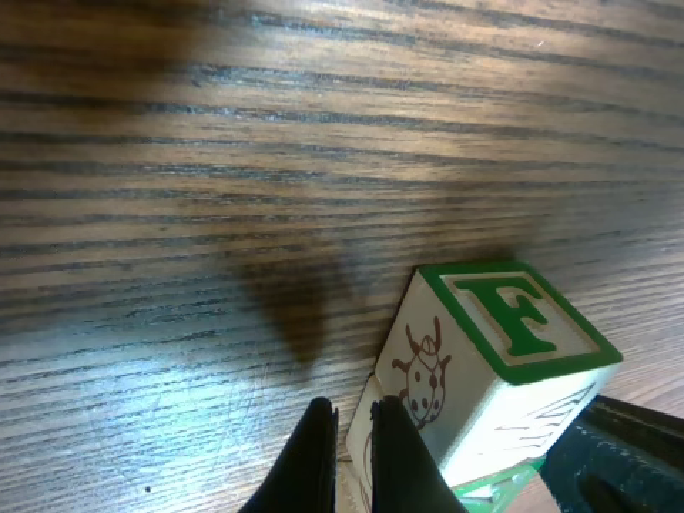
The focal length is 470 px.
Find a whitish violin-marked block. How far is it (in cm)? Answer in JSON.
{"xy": [496, 364], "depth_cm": 7.4}
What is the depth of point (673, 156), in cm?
10.0
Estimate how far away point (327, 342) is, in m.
0.094
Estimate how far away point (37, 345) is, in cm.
6.8
